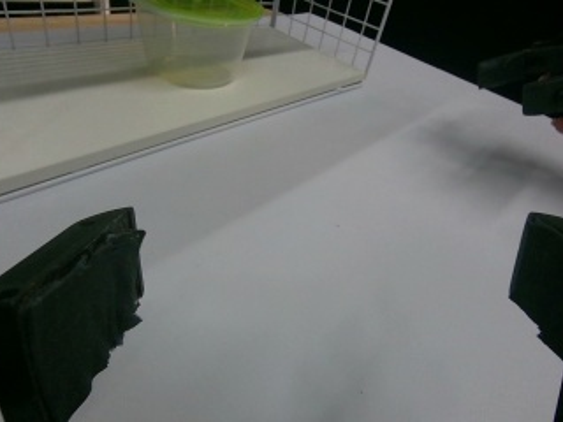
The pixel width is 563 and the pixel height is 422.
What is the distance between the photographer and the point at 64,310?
0.064 meters

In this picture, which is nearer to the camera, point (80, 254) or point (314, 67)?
point (80, 254)

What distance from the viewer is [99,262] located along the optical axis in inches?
2.84

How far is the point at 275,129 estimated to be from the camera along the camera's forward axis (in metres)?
0.329

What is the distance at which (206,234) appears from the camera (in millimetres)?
218

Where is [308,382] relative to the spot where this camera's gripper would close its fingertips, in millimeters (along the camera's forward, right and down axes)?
(50, -1, 66)

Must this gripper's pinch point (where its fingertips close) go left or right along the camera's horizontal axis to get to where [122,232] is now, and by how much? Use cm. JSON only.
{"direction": "left", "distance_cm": 4.5}

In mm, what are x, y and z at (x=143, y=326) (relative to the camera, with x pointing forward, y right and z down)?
(168, -60, 51)

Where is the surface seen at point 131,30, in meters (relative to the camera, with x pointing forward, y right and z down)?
(0.396, -0.155, -0.186)

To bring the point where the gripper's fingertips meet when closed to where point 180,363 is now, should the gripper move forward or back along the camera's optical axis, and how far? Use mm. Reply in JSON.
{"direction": "forward", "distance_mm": 46}

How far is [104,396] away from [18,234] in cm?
9.9

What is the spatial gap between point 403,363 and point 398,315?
2.7cm

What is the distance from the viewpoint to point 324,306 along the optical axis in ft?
0.643

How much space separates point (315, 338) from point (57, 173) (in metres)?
0.171

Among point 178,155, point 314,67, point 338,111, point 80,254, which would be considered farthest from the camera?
point 314,67

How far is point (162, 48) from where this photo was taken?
0.992 feet

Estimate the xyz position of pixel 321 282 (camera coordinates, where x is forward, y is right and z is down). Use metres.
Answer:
(0.209, 0.022, 0.039)

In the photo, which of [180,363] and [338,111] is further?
[338,111]

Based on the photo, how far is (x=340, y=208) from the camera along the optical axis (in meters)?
0.263

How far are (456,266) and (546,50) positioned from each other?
226 mm

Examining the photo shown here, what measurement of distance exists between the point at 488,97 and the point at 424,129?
204 mm

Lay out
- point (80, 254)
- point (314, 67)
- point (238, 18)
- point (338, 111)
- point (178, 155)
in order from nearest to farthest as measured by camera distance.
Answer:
point (80, 254) → point (178, 155) → point (238, 18) → point (338, 111) → point (314, 67)

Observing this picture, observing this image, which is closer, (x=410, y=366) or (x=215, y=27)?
(x=410, y=366)

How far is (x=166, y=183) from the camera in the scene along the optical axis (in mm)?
245

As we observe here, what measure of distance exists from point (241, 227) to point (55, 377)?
167 millimetres

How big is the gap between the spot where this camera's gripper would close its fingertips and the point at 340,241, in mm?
126

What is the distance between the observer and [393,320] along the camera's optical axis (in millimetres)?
198
